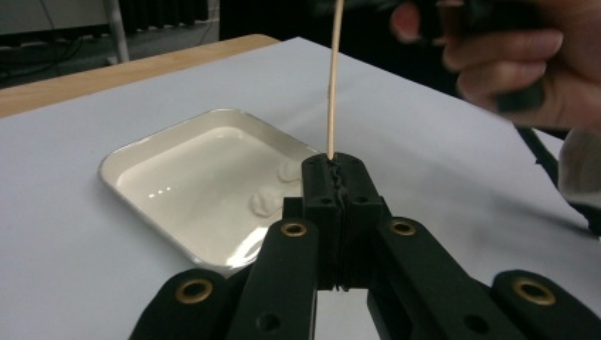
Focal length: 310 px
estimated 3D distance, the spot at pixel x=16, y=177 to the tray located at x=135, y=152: 3.3 in.
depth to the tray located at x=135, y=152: 10.0 in.
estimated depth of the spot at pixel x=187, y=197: 9.5 in.
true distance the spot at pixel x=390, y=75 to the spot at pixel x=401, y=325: 20.4 in.
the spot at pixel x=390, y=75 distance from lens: 20.7 in.
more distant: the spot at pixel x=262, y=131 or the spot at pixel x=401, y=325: The spot at pixel x=262, y=131.
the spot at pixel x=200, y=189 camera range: 9.9 in.
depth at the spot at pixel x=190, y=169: 10.5 in.
